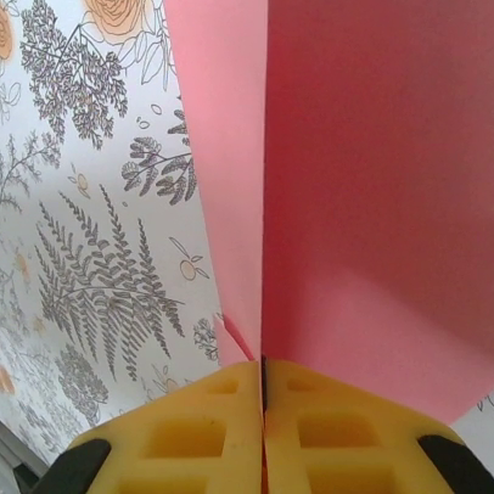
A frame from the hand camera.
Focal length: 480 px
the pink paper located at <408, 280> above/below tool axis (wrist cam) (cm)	1 up
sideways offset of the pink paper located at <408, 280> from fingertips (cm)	3 to the right
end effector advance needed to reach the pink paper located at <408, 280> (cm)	2
